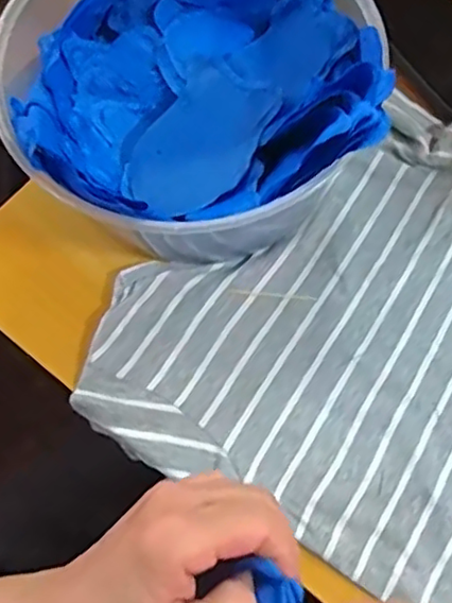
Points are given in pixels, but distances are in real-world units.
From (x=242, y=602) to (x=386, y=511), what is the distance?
13.3 cm

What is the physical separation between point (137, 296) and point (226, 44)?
17.5 cm

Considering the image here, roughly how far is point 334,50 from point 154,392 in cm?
24.1

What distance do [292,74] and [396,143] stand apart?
9.9 cm

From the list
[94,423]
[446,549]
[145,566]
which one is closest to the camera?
[145,566]

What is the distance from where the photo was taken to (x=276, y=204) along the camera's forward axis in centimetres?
34.5

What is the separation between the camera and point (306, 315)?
424mm

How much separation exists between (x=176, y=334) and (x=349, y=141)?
0.166m

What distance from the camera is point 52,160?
34.1 cm

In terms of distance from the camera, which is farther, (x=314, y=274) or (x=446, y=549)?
(x=314, y=274)

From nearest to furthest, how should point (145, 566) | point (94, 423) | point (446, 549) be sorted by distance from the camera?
point (145, 566) → point (446, 549) → point (94, 423)

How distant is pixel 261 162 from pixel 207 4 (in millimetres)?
126

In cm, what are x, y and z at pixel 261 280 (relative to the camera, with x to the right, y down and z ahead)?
(2.4, -1.4, 43.1)

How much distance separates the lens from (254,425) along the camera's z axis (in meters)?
0.401

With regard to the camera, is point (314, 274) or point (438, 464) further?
point (314, 274)

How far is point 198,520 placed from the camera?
0.278m

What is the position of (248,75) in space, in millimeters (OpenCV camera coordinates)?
(15, -146, 419)

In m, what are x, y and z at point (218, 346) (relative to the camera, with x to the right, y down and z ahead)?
(-0.005, 0.029, 0.419)

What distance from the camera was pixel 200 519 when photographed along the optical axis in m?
0.279

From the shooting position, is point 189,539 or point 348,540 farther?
point 348,540

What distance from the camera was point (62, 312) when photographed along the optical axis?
473mm

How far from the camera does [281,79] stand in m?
0.413

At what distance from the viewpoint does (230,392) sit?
0.409m
